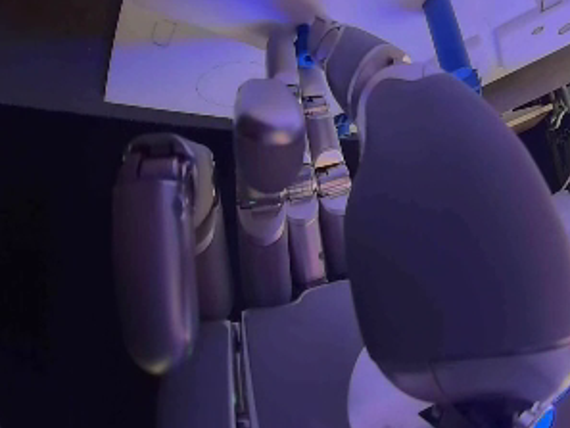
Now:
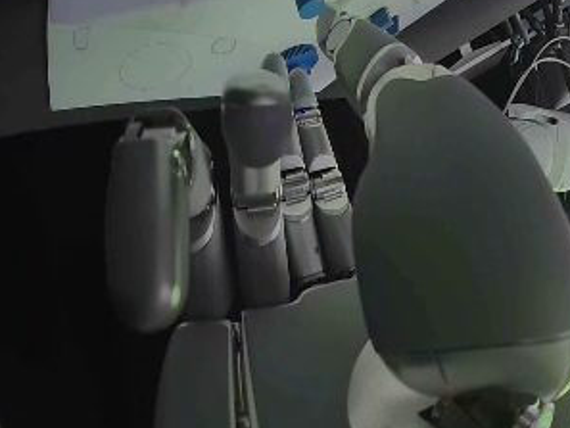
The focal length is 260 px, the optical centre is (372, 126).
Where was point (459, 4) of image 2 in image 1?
[531, 72]
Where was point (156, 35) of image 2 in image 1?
[253, 54]
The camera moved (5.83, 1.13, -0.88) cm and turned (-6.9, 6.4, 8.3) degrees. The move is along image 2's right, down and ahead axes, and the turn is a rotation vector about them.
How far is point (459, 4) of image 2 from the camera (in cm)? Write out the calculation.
Same point in image 1: (531, 72)
Lens distortion: too large to triangulate
Depth ≈ 40.0 cm
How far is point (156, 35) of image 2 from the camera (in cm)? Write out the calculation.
Same point in image 1: (253, 54)
Lens distortion: too large to triangulate
Depth ≈ 14.0 cm
